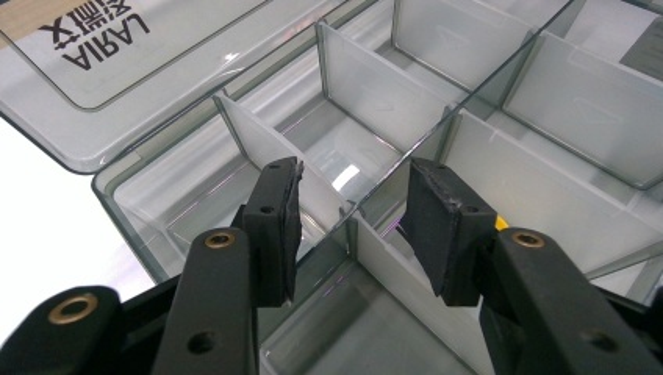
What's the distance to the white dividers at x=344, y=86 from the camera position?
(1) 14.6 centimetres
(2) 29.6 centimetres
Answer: 1
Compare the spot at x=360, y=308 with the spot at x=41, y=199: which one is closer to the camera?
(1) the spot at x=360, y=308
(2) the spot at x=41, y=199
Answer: 1
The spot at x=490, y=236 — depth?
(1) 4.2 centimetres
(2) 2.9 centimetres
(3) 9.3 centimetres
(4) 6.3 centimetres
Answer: 4
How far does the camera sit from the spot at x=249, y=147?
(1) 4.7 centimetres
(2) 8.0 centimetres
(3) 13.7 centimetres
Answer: 3
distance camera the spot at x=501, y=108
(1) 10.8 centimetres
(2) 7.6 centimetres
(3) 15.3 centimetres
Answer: 3
